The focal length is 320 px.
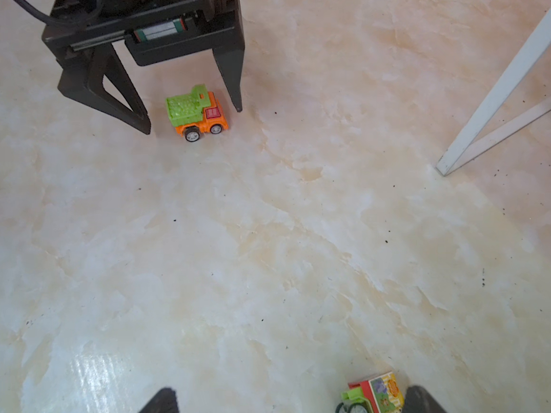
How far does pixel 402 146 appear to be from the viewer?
0.301m

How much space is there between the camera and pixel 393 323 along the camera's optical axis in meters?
0.227

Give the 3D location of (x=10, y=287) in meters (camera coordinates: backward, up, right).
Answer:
(-0.244, -0.056, -0.195)

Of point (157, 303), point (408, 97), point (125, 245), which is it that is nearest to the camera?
point (157, 303)

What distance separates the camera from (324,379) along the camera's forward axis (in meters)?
0.211

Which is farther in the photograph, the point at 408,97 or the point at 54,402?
the point at 408,97

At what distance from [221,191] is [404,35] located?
278mm

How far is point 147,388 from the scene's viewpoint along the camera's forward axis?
211mm

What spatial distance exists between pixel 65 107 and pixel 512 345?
1.408 ft

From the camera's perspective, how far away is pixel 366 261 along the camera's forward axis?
0.249m

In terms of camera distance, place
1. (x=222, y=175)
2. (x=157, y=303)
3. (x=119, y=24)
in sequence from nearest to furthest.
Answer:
(x=119, y=24), (x=157, y=303), (x=222, y=175)

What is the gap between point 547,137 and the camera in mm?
304

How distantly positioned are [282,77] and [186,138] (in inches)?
4.73

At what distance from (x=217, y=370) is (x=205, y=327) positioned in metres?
0.029

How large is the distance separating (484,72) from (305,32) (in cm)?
20.4

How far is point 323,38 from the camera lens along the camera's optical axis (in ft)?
1.219

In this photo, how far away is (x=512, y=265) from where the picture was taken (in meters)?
0.246

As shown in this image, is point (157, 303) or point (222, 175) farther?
point (222, 175)

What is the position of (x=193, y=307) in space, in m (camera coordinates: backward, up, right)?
(-0.235, -0.070, -0.059)

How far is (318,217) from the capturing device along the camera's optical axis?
0.268 metres

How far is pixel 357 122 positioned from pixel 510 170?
0.146 m

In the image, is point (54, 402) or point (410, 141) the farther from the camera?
point (410, 141)

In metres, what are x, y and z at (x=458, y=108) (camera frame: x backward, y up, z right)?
(-0.323, 0.093, 0.188)
